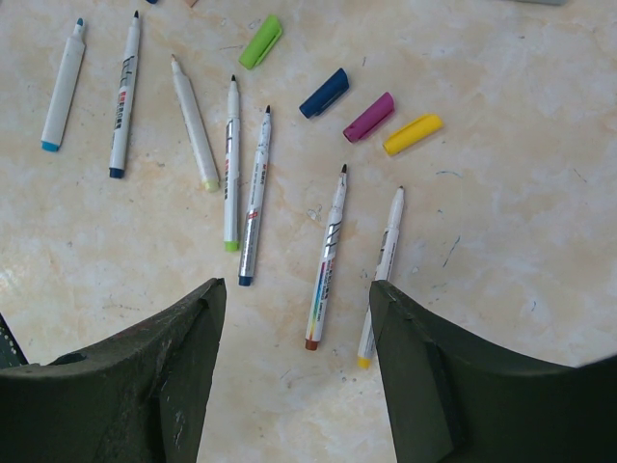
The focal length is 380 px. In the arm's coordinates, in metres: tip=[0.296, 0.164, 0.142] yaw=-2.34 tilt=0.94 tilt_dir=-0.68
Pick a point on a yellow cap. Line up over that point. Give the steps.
Yellow cap: at (425, 125)
Going straight down, the gripper lands at: (321, 273)
Error right in the image ≈ 0.073 m
Error up in the image ≈ 0.103 m
Image right, in the arm's axes = (cos(yaw), sin(yaw)) = (cos(-2.34), sin(-2.34)) = (-0.696, -0.718)
Image up, in the arm's axes = (-sin(yaw), cos(yaw)) = (0.718, -0.696)
Move = error right × image right + error up × image up = 0.073 × (-0.696, -0.718) + 0.103 × (0.718, -0.696) = (0.023, -0.124) m
Goal = tip + move = (0.296, 0.164) + (0.023, -0.124) = (0.319, 0.040) m
Distance to move = √(0.023² + (-0.124)²) = 0.126 m
Lined up before the move (within 0.02 m)? 0.126 ≥ 0.02, so no
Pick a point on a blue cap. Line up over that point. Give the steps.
Blue cap: at (337, 84)
Going straight down, the gripper lands at: (321, 273)
Error right in the image ≈ 0.012 m
Error up in the image ≈ 0.136 m
Image right, in the arm's axes = (cos(yaw), sin(yaw)) = (cos(-2.34), sin(-2.34)) = (-0.696, -0.718)
Image up, in the arm's axes = (-sin(yaw), cos(yaw)) = (0.718, -0.696)
Move = error right × image right + error up × image up = 0.012 × (-0.696, -0.718) + 0.136 × (0.718, -0.696) = (0.089, -0.103) m
Goal = tip + move = (0.296, 0.164) + (0.089, -0.103) = (0.385, 0.061) m
Distance to move = √(0.089² + (-0.103)²) = 0.136 m
Lined up before the move (within 0.02 m)? 0.136 ≥ 0.02, so no
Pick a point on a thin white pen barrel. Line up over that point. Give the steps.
Thin white pen barrel: at (73, 50)
Going straight down, the gripper lands at: (321, 273)
Error right in the image ≈ -0.201 m
Error up in the image ≈ 0.178 m
Image right, in the arm's axes = (cos(yaw), sin(yaw)) = (cos(-2.34), sin(-2.34)) = (-0.696, -0.718)
Image up, in the arm's axes = (-sin(yaw), cos(yaw)) = (0.718, -0.696)
Move = error right × image right + error up × image up = -0.201 × (-0.696, -0.718) + 0.178 × (0.718, -0.696) = (0.268, 0.020) m
Goal = tip + move = (0.296, 0.164) + (0.268, 0.020) = (0.564, 0.184) m
Distance to move = √(0.268² + 0.020²) = 0.269 m
Lined up before the move (within 0.02 m)? 0.269 ≥ 0.02, so no
